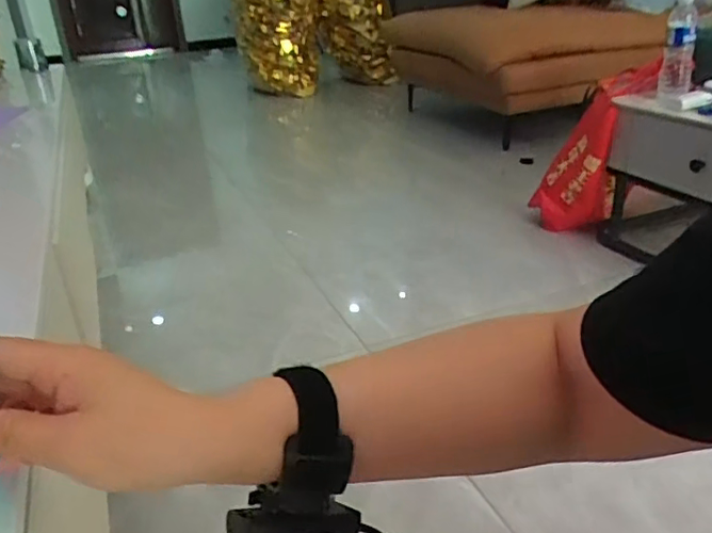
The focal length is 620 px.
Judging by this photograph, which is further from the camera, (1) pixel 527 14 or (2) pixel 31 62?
(1) pixel 527 14

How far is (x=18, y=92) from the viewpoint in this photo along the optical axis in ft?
5.66

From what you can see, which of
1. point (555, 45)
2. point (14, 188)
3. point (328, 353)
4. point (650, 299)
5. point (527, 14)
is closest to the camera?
point (650, 299)

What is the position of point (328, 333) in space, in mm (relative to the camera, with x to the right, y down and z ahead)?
(-54, 131, 1228)

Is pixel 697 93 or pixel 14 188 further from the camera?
pixel 14 188

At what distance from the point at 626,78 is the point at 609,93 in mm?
64

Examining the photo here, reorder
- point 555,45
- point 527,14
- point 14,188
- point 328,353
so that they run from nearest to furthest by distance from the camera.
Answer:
point 328,353
point 14,188
point 555,45
point 527,14

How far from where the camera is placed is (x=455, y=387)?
34.7 centimetres

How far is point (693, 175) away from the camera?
4.059 ft

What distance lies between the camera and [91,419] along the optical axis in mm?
280

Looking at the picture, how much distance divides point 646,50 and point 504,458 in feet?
7.84

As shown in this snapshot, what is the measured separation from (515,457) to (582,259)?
118.1cm

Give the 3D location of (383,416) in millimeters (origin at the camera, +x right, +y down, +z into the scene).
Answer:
(15, 81, 335)

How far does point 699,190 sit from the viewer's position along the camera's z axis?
1.25 m

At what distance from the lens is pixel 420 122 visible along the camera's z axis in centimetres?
233.6

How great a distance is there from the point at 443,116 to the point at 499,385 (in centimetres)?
201.5

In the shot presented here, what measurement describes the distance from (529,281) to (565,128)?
118.3cm

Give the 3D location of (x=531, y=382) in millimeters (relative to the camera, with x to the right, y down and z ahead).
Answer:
(99, 65, 351)

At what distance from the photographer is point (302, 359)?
3.876ft

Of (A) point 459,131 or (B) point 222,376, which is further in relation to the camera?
(A) point 459,131

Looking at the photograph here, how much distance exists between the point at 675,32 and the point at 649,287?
1.25 meters

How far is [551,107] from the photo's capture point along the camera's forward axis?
92.55 inches

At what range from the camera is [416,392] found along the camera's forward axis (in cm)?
34.2
